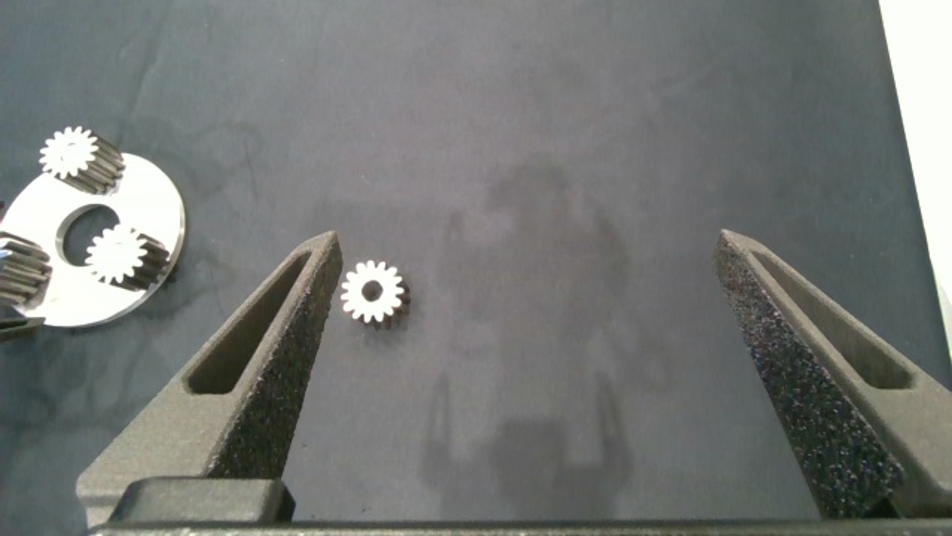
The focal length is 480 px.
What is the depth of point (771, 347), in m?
0.100
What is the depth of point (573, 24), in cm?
40.5
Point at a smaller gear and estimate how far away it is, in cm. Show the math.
Location: (375, 297)
Endpoints: (363, 322), (386, 268)
Size in pixels = sqrt((386 - 363)**2 + (322 - 268)**2) = 59 px
Physical size ~ 3.9 cm
Distance from the camera = focal length * physical size / size in pixels = 480 * 3.9 / 59 = 31.7 cm
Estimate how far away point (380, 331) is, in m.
0.341
